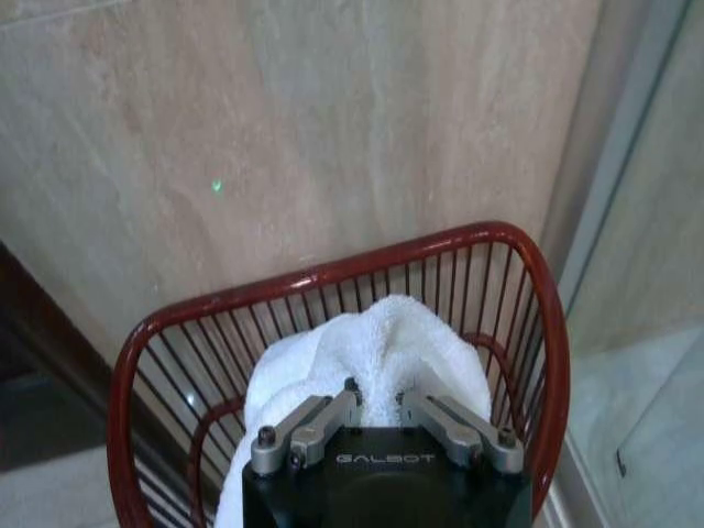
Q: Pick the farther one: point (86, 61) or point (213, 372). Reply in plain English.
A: It would be point (213, 372).
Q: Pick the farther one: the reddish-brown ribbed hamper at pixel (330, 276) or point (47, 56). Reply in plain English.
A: It would be the reddish-brown ribbed hamper at pixel (330, 276).
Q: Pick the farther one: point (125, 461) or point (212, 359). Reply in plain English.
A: It would be point (212, 359).
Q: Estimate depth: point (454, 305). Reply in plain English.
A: That's 370 mm.
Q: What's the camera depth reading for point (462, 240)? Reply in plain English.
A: It's 338 mm away.
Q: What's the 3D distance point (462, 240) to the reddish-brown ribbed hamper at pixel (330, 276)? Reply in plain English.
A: ~128 mm
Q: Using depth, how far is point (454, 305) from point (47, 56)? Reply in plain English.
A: Looks like 357 mm.
